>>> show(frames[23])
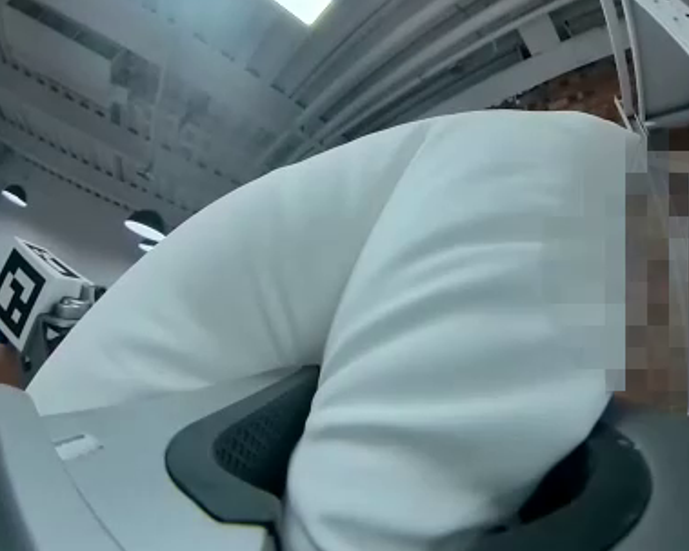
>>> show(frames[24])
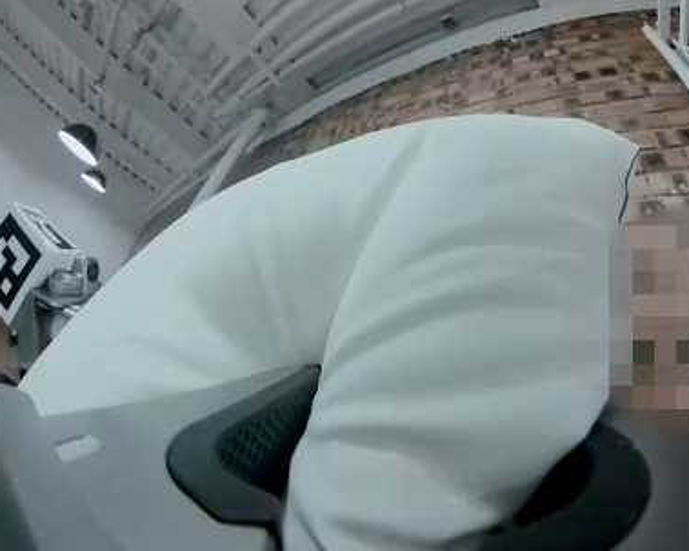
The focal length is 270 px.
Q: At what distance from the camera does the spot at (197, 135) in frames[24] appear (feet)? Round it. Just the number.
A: 11
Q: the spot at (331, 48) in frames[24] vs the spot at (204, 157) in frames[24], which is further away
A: spot at (204, 157) in frames[24]
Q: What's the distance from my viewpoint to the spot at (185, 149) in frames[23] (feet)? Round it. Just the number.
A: 9
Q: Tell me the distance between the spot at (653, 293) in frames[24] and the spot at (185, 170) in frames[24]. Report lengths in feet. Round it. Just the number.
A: 15
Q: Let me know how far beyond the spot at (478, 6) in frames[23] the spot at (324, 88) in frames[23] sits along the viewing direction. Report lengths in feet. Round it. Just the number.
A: 3
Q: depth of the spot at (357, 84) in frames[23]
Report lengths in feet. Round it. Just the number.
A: 6
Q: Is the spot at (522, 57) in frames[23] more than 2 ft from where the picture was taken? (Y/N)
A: Y
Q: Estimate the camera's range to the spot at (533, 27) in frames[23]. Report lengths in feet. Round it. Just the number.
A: 3
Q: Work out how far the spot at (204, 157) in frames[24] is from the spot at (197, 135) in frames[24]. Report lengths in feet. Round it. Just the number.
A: 3
